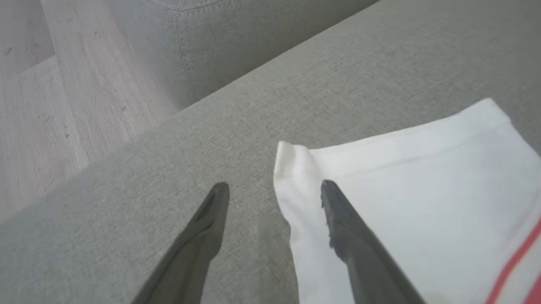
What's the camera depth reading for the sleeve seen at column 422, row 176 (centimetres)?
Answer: 12.3
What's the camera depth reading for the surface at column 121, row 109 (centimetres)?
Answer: 62.9
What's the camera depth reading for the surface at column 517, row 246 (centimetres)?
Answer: 9.9
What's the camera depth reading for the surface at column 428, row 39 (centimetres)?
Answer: 17.8
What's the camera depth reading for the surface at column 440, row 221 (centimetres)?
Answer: 11.0
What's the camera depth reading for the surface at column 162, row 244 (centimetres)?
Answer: 12.6
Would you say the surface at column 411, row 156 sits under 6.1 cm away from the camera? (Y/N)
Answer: N
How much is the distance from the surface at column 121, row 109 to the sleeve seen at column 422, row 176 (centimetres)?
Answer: 70.9
